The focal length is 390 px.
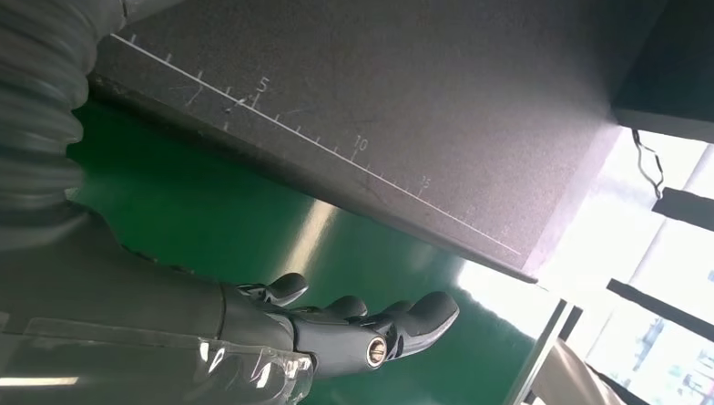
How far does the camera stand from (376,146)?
167mm

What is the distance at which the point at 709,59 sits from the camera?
25.9 cm

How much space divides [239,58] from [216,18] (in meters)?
0.013

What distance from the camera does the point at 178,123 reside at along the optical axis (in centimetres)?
11.8

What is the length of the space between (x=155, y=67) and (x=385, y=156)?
96 mm

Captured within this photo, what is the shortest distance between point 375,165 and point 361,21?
0.058m

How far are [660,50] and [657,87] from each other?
0.098ft

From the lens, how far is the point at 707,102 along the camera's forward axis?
252mm

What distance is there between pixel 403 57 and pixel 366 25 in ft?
0.077

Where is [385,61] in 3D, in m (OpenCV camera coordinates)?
(0.011, -0.055, 0.155)

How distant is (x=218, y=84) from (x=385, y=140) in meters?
0.075

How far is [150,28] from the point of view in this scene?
4.05 inches

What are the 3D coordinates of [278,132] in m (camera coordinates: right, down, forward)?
(-0.027, -0.024, 0.136)

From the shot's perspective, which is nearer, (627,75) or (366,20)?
(366,20)

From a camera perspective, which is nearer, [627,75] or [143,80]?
[143,80]

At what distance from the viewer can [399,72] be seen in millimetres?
161

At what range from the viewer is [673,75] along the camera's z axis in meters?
0.273

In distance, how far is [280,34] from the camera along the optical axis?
0.125m

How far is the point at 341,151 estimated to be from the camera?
0.514 feet

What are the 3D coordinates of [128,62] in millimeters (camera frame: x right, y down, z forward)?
(-61, -37, 103)
